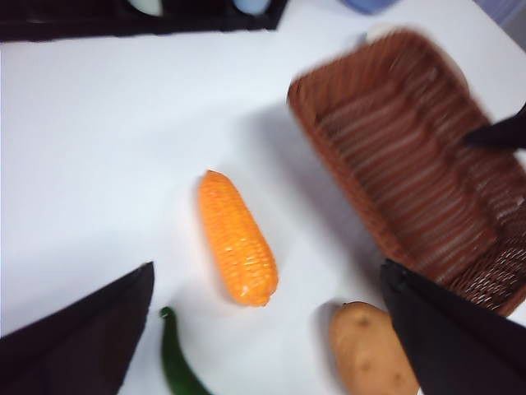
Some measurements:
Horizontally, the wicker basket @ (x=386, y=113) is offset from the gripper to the right.
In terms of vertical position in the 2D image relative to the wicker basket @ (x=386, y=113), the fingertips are further down.
